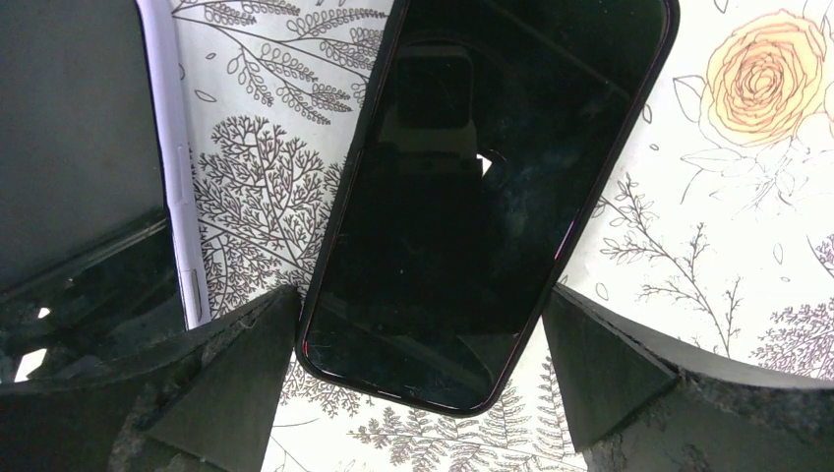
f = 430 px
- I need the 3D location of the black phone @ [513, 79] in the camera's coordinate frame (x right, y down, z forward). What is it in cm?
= (2.7, -4.7, 12.3)
